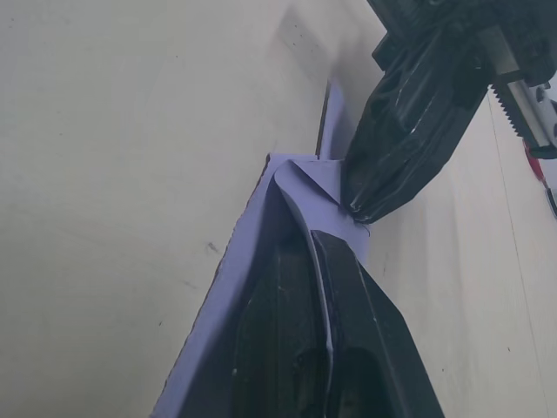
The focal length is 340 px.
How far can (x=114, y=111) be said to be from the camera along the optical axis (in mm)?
79

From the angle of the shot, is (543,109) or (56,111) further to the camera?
(543,109)

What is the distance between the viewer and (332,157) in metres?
0.125

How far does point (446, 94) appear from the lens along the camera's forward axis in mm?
118

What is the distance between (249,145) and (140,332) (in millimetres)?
59

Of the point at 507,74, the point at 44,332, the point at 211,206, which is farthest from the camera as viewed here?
the point at 507,74

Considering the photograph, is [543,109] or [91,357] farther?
[543,109]

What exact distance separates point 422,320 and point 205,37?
0.470 ft

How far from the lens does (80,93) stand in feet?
0.248

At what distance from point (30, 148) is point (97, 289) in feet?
0.102

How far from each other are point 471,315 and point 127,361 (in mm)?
187

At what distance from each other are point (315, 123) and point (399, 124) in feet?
0.101

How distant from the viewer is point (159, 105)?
8.8 cm

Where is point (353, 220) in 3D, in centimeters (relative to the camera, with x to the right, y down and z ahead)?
(2.7, 0.5, 12.1)

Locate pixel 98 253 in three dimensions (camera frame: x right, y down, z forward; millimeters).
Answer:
(-37, 10, 70)

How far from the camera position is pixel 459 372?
0.161 meters

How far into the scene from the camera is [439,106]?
0.117m

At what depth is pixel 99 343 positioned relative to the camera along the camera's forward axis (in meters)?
0.066

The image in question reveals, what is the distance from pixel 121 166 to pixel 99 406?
0.160ft

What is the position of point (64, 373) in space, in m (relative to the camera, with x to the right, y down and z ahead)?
(-0.039, 0.031, 0.062)

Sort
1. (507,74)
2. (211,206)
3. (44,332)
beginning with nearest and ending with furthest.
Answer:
(44,332) → (211,206) → (507,74)

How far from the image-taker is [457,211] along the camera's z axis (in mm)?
207

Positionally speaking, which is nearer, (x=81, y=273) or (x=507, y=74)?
(x=81, y=273)
